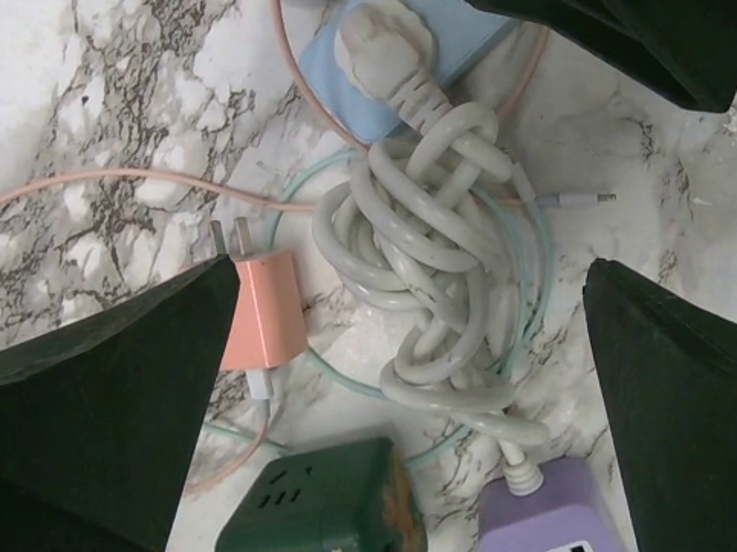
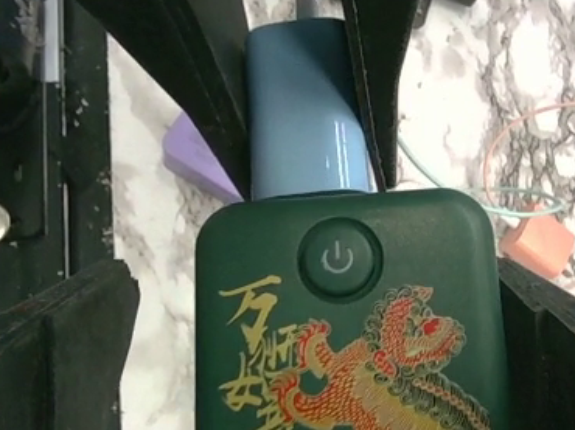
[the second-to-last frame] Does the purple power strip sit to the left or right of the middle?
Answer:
right
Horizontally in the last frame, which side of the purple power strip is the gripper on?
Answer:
right
